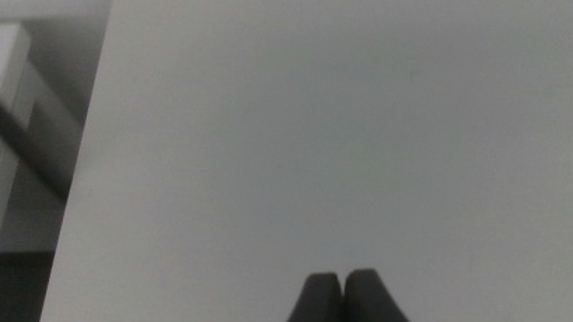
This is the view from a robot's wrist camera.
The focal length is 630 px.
quick check: pixel (383, 119) or pixel (488, 259) closer to cam?
=> pixel (488, 259)
Camera-to-pixel (432, 261) range (inches)? A rough figure will do. Say it as you would aloud.
=> eighteen inches
Find the distance between pixel (292, 283) and the camera. Give it in inches. A rough figure will do. Say it as you would aloud.
=> eighteen inches
What's the distance to pixel (363, 192) from the camera position (inches)? A rough figure will do. Say it as you would aloud.
=> twenty inches
Estimate how far from the lens pixel (374, 160) is. Give it in inches. A rough figure will do. Say it as you would aloud.
=> twenty inches
